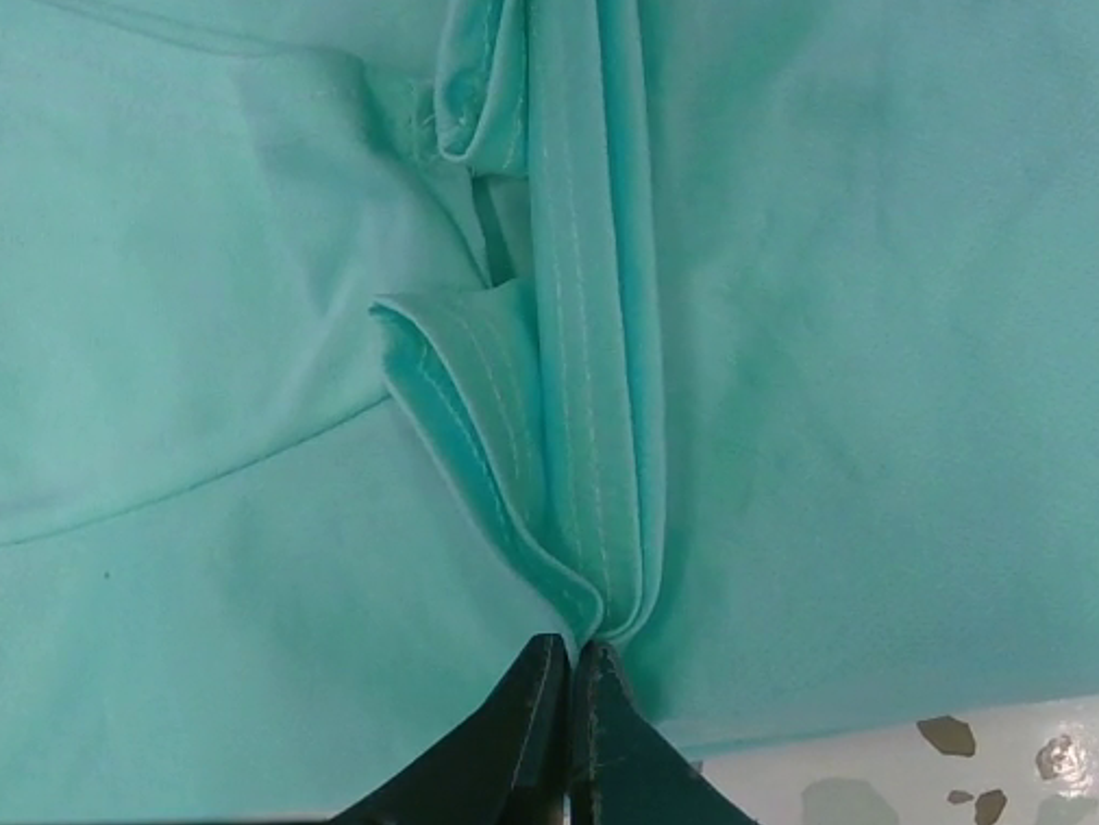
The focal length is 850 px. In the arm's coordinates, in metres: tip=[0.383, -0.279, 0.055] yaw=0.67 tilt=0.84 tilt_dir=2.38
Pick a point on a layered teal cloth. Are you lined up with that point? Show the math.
Layered teal cloth: pixel (821, 349)
Spot straight below the gripper: (607, 629)
Offset right in the image ≈ 0.044 m
Offset up in the image ≈ 0.059 m
Image right, in the arm's axes = (cos(yaw), sin(yaw)) = (cos(0.67), sin(0.67)) = (0.784, 0.621)
Image up, in the arm's axes = (-sin(yaw), cos(yaw)) = (-0.621, 0.784)
Move = offset right × image right + offset up × image up = 0.044 × (0.784, 0.621) + 0.059 × (-0.621, 0.784) = (-0.002, 0.074) m
New position = tip + move = (0.383, -0.279) + (-0.002, 0.074) = (0.381, -0.205) m
Distance to move = √((-0.002)² + 0.074²) = 0.074 m
Lined up (within 0.02 m)? 0.074 ≥ 0.02, so no
